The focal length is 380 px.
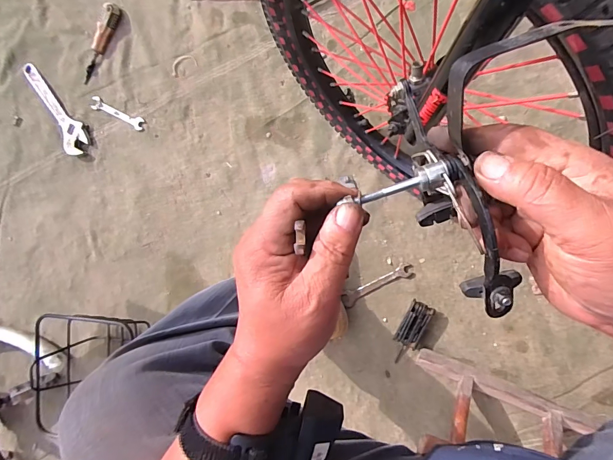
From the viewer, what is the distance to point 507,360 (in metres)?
0.66

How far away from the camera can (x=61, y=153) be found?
88.7cm

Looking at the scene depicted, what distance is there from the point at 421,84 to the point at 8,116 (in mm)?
1029

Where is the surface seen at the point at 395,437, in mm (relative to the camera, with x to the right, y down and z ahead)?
(172, 398, 714)

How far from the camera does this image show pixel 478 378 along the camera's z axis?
25.66 inches

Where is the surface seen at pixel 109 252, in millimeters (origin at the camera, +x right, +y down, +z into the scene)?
(-448, 51, 884)

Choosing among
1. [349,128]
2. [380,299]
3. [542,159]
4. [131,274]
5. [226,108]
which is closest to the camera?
[542,159]

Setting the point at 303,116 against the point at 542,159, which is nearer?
the point at 542,159

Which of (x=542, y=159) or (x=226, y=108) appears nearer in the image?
(x=542, y=159)

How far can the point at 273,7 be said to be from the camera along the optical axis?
1.583 ft

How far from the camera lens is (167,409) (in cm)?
31.4

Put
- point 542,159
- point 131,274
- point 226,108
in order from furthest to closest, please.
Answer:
point 131,274 → point 226,108 → point 542,159

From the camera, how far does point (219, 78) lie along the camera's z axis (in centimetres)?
79.9

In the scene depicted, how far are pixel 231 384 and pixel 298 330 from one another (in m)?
0.06

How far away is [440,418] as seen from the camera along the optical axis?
687mm

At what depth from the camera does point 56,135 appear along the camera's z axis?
0.89 meters

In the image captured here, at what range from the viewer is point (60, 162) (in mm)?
898

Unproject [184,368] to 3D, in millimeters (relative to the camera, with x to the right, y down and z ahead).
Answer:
(-113, 129, 356)

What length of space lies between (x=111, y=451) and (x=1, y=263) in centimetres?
90.1

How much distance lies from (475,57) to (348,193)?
9.8 centimetres

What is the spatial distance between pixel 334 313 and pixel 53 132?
0.94 m

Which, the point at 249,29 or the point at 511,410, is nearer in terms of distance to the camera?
the point at 511,410

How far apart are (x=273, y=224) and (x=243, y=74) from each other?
25.58 inches
